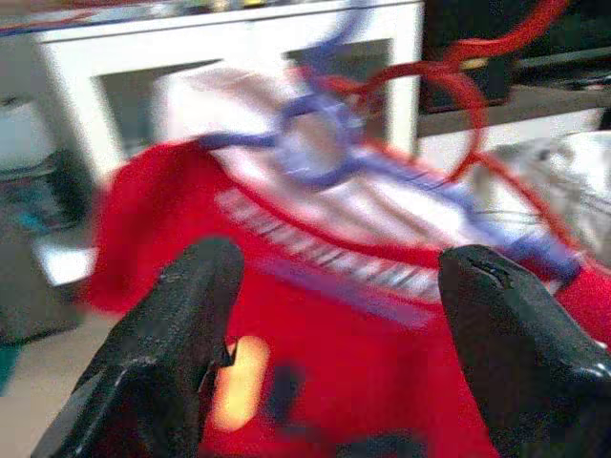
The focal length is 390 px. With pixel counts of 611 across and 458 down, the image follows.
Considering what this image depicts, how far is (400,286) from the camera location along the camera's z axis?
0.650 ft

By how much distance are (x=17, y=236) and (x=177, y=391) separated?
1112mm

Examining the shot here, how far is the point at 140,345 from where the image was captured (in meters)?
0.061

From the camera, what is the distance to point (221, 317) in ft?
0.274

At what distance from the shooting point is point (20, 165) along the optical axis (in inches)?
35.87

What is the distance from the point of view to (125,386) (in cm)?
5.7

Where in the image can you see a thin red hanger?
(449, 86)

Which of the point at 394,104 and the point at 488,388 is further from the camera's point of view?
the point at 394,104

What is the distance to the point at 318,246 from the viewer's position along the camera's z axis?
210 mm

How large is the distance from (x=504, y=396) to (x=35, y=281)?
46.89 inches

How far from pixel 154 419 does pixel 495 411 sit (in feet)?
0.204

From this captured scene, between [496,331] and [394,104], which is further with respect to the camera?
[394,104]

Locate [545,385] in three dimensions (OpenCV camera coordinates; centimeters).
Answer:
(3.7, 2.5, 6.1)

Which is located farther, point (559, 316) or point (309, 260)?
point (309, 260)

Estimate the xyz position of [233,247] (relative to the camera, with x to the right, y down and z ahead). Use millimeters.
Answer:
(-18, 5, 95)

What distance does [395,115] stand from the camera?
87.2 cm

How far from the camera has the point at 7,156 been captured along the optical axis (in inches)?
35.43

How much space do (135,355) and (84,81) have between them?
2.605 ft
